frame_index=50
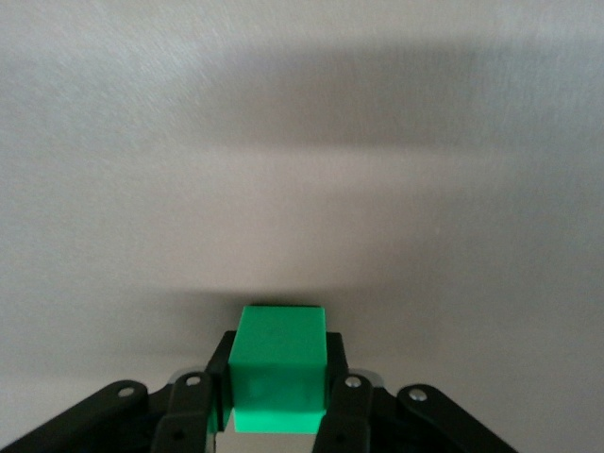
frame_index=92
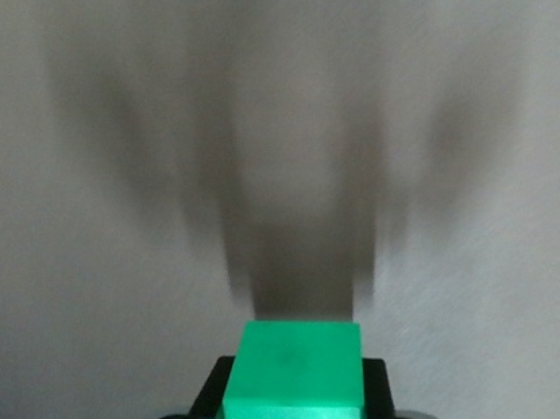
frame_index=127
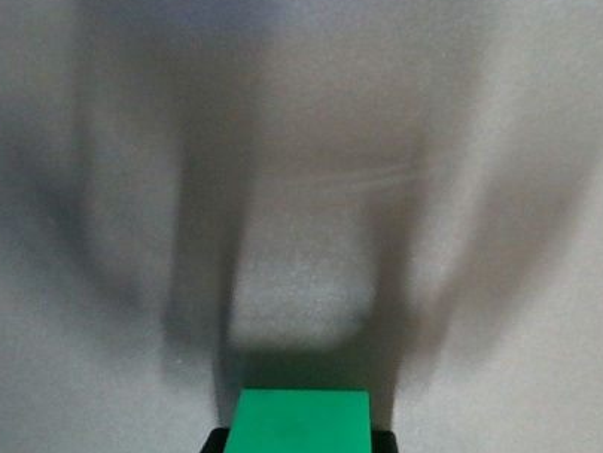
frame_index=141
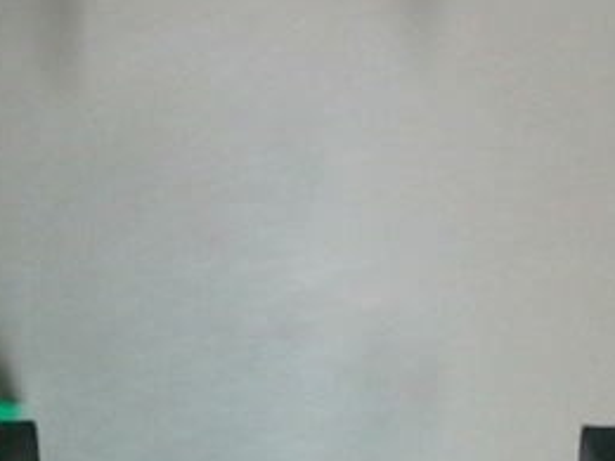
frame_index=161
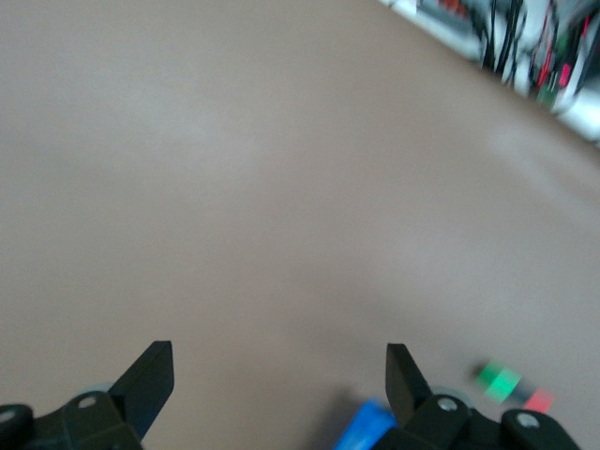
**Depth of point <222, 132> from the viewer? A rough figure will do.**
roughly 22 inches

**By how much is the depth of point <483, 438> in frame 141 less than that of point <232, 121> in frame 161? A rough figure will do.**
10 inches

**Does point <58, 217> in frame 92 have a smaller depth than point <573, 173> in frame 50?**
no

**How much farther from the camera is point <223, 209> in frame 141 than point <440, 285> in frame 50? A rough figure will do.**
5 inches

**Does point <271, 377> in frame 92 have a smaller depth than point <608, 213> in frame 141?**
yes

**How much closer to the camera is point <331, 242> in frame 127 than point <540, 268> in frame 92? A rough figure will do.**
1 inch

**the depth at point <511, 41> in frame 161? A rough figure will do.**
roughly 21 inches

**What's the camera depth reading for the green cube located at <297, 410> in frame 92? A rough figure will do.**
roughly 5 inches

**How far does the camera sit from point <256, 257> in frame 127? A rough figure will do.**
roughly 6 inches

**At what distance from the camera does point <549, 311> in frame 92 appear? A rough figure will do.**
roughly 7 inches

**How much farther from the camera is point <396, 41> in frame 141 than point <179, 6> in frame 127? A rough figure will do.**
5 inches

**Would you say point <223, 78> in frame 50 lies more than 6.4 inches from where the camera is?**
no

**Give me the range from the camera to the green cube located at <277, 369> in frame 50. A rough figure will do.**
roughly 5 inches

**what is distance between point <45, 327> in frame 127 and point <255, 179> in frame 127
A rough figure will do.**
roughly 3 inches

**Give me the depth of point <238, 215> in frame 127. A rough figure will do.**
roughly 6 inches

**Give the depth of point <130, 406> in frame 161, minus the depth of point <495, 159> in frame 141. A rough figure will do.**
-6 inches

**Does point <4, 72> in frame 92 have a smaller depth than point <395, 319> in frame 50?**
no

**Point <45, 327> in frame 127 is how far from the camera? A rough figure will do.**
roughly 6 inches

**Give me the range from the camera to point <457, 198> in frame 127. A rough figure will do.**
roughly 5 inches

